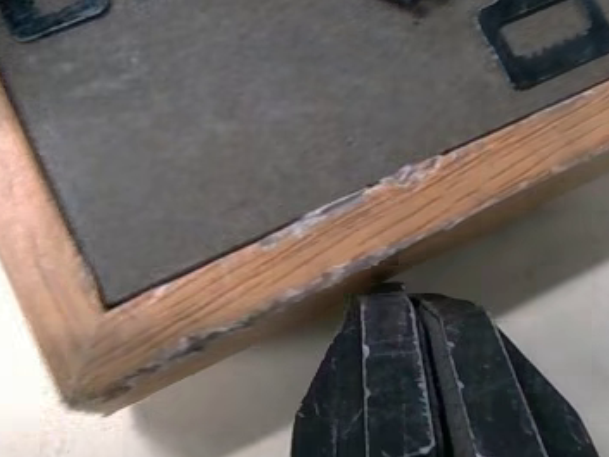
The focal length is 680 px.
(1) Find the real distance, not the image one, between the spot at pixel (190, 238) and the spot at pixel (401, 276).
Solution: about 33 millimetres
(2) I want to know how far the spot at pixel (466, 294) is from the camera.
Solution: about 108 millimetres
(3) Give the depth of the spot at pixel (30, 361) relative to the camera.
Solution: about 110 millimetres
